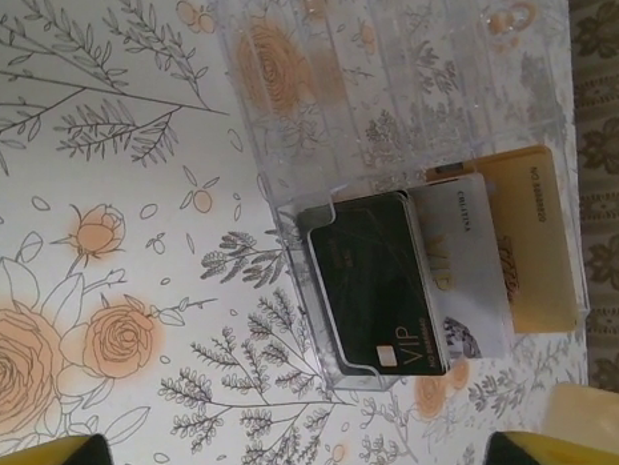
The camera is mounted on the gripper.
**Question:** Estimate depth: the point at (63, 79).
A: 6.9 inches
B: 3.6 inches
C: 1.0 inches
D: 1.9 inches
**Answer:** A

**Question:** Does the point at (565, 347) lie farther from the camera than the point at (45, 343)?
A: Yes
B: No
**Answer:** A

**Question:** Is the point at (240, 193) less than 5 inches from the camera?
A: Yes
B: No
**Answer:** B

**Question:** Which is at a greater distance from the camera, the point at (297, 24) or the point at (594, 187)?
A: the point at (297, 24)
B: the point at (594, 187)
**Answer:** B

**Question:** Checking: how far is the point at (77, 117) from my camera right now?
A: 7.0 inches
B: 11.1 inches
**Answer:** A

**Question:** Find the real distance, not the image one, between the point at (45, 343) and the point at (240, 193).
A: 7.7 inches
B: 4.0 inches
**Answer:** B

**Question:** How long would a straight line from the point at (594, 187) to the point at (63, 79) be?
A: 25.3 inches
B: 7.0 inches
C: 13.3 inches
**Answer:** A

